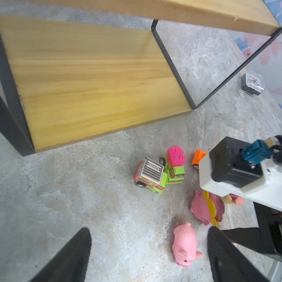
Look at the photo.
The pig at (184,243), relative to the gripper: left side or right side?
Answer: I'd say right.
